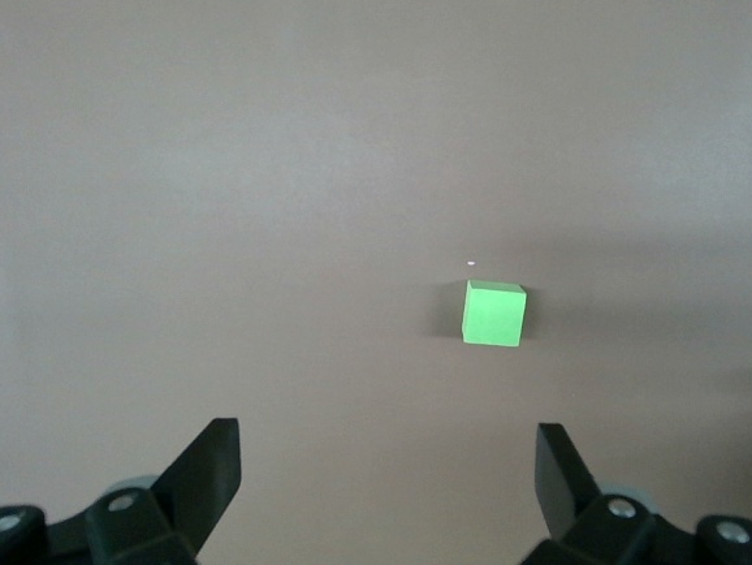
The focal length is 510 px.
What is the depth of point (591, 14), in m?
0.559
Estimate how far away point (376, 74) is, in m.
0.575
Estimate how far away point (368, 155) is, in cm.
58.6
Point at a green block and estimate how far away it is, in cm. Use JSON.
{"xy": [496, 305], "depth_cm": 53.8}
